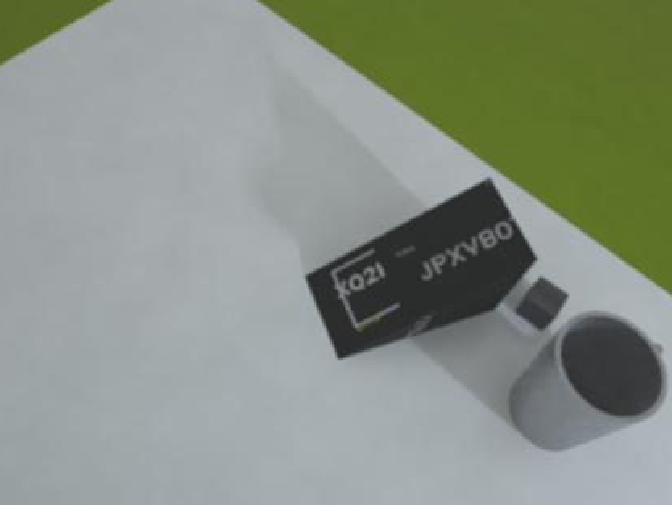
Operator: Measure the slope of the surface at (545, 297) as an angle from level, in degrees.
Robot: 1
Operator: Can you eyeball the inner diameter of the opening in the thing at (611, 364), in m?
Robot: 0.078
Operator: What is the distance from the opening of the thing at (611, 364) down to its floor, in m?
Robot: 0.104
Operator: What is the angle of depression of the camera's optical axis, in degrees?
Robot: 59
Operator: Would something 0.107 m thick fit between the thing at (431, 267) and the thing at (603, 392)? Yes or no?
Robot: no
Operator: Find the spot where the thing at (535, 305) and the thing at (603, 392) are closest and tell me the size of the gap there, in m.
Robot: 0.035
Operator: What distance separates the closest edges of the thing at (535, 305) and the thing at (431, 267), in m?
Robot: 0.019
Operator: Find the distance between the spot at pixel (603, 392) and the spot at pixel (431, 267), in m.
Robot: 0.176
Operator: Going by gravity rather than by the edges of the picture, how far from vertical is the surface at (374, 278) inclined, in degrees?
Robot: 58
